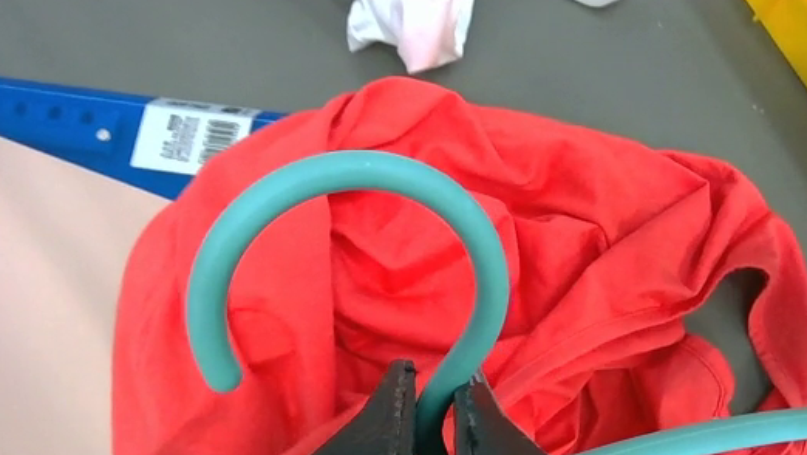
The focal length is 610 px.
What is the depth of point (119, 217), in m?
0.344
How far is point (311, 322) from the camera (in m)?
0.274
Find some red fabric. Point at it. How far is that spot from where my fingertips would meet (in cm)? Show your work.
Where the fingertips would meet: at (436, 377), depth ≈ 14.9 cm
Red fabric: at (622, 232), depth ≈ 33.0 cm
Ahead = object depth - fingertip depth = 33.0 - 14.9 = 18.1 cm
Right of the fingertips ≈ 10.2 cm
Down from the fingertips ≈ -5.6 cm
Total distance = √(ahead² + right² + down²) = √(18.1² + 10.2² + (-5.6)²) = 21.5 cm
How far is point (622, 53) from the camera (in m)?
0.402
